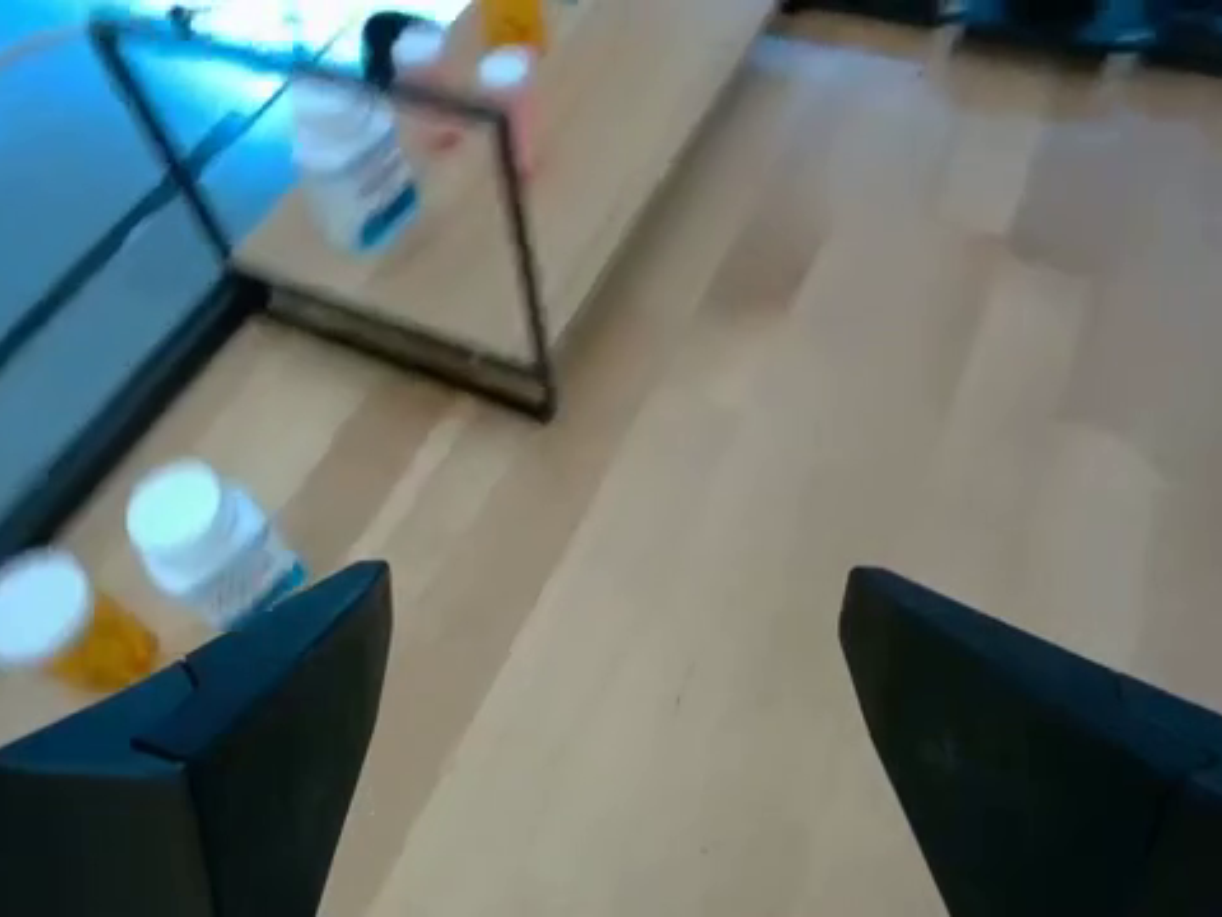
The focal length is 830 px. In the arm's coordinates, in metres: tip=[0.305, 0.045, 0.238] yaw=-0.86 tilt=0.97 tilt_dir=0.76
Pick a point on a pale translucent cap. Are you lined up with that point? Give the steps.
Pale translucent cap: pixel (36, 602)
Going straight down, the gripper lands at: (622, 895)
Gap right in the picture ≈ -0.228 m
Gap up in the picture ≈ 0.096 m
Picture right, in the arm's axes = (cos(yaw), sin(yaw)) = (cos(-0.86), sin(-0.86)) = (0.652, -0.758)
Picture up, in the arm's axes = (-sin(yaw), cos(yaw)) = (0.758, 0.652)
Move = gap right × picture right + gap up × picture up = -0.228 × (0.652, -0.758) + 0.096 × (0.758, 0.652) = (-0.076, 0.235) m
Target = tip + move = (0.305, 0.045) + (-0.076, 0.235) = (0.229, 0.280) m
Length of the move = √((-0.076)² + 0.235²) = 0.247 m
Lined up (within 0.02 m)? 0.247 ≥ 0.02, so no
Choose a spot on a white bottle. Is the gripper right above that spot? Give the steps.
White bottle: pixel (222, 564)
Going straight down, the gripper lands at: (622, 895)
Gap right in the picture ≈ -0.156 m
Gap up in the picture ≈ 0.113 m
Picture right, in the arm's axes = (cos(yaw), sin(yaw)) = (cos(-0.86), sin(-0.86)) = (0.652, -0.758)
Picture up, in the arm's axes = (-sin(yaw), cos(yaw)) = (0.758, 0.652)
Move = gap right × picture right + gap up × picture up = -0.156 × (0.652, -0.758) + 0.113 × (0.758, 0.652) = (-0.016, 0.192) m
Target = tip + move = (0.305, 0.045) + (-0.016, 0.192) = (0.289, 0.237) m
Length of the move = √((-0.016)² + 0.192²) = 0.193 m
Lined up (within 0.02 m)? 0.193 ≥ 0.02, so no
